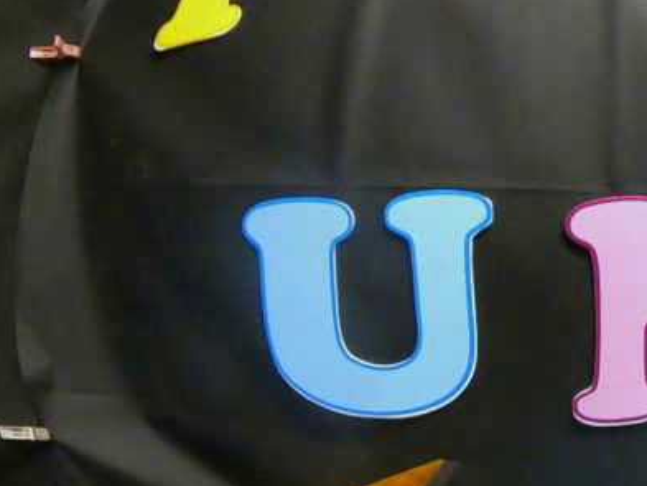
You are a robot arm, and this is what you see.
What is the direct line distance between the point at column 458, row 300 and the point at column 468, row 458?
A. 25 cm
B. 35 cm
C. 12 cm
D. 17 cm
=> A.
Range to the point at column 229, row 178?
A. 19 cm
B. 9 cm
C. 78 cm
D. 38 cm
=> C.
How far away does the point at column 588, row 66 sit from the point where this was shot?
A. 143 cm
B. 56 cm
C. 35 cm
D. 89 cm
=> B.
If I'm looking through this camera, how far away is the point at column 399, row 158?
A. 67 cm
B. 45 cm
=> A.
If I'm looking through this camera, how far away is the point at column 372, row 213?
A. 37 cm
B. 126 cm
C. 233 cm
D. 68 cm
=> D.
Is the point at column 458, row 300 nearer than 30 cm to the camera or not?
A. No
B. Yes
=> A.
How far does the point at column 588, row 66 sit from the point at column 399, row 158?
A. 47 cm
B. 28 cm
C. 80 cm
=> B.
